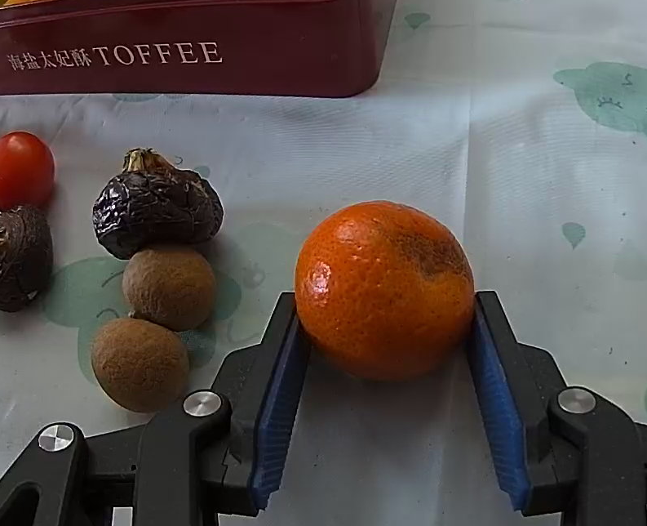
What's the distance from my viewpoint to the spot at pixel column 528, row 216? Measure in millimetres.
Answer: 141 mm
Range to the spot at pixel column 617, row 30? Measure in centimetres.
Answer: 18 cm
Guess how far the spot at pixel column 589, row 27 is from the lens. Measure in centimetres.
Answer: 18 cm
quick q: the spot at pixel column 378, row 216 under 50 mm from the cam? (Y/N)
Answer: N
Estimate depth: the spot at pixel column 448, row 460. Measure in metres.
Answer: 0.11 m
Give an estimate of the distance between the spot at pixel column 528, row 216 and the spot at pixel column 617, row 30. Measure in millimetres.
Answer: 120 mm
